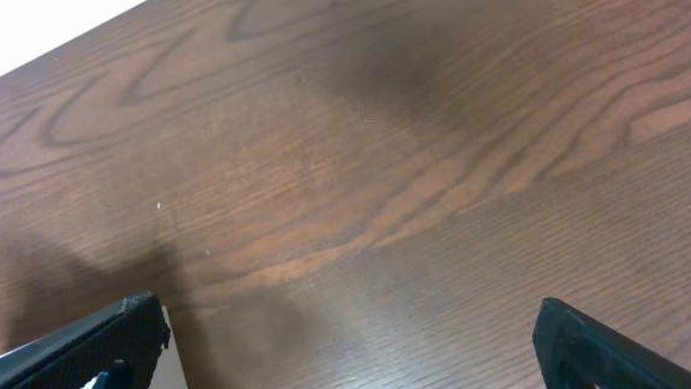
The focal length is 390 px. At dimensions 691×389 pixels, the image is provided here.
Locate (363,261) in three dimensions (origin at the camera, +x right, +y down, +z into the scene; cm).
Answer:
(1.5, 5.7, 33.2)

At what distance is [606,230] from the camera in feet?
0.982

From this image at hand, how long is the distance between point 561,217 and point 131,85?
43.5 centimetres

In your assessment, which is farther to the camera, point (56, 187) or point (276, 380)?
point (56, 187)

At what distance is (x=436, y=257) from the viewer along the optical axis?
321 mm

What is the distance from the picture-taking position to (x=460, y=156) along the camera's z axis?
330 mm

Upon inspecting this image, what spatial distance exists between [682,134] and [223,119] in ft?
1.288

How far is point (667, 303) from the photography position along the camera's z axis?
0.284m

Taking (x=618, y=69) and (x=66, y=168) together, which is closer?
(x=618, y=69)

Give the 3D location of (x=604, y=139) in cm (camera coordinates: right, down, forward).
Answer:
(20.9, -4.5, 31.0)

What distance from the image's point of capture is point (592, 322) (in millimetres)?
79

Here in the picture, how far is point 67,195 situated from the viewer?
0.403m

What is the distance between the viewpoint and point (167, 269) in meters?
0.366

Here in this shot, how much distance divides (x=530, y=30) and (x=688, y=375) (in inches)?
13.46

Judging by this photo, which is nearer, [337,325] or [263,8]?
[337,325]

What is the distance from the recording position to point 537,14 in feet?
1.105

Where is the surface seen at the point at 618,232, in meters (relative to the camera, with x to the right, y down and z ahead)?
(0.211, 0.029, 0.298)

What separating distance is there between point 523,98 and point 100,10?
445mm

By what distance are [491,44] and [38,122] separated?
483 mm

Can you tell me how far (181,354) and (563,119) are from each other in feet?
1.277

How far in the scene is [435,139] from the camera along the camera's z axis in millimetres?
337
